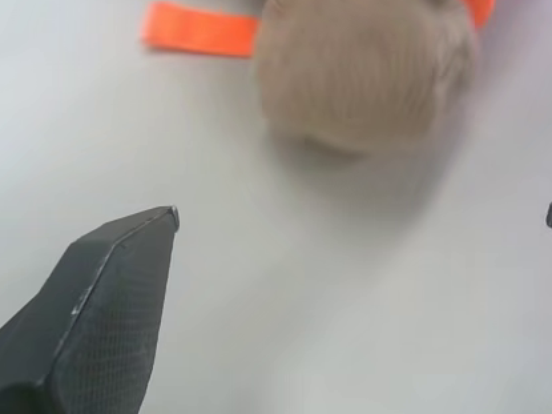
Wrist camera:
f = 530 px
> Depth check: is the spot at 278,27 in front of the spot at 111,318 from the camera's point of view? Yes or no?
No.
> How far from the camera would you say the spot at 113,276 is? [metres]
0.07
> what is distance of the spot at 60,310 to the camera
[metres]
0.07
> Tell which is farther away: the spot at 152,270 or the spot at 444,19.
spot at 444,19
